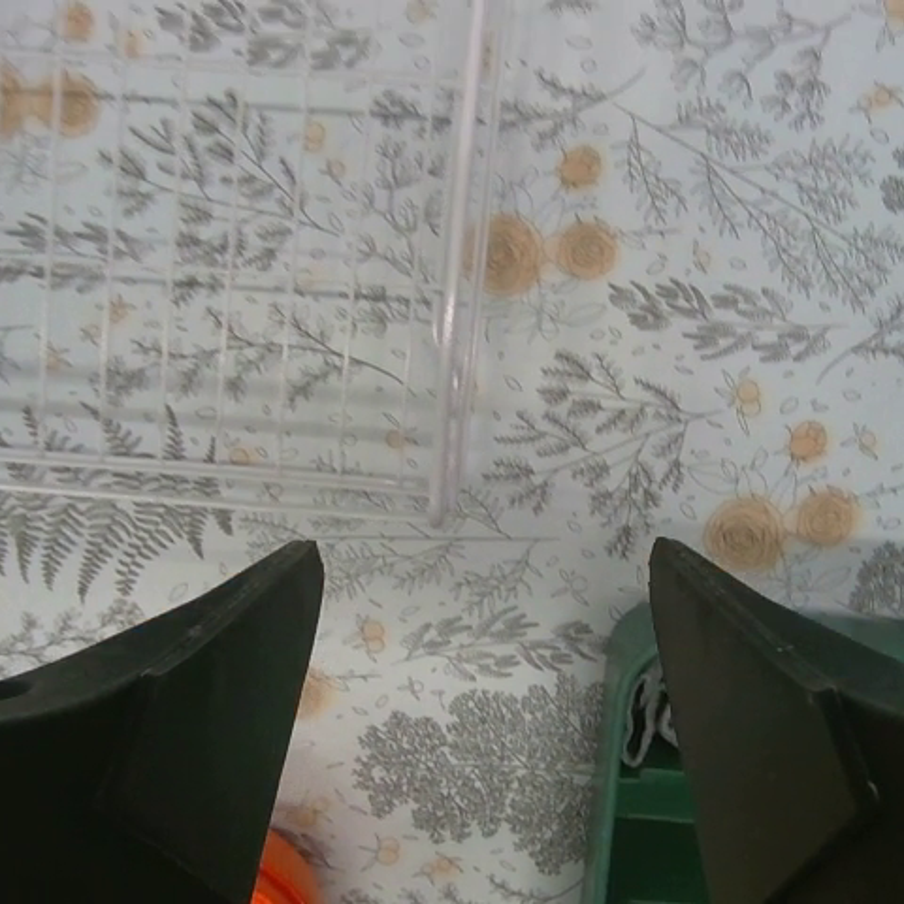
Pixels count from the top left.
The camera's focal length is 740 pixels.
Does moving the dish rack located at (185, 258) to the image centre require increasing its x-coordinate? Yes.
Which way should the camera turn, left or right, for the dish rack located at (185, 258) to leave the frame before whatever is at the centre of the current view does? Right.
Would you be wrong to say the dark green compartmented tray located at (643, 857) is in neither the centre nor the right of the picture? Yes.
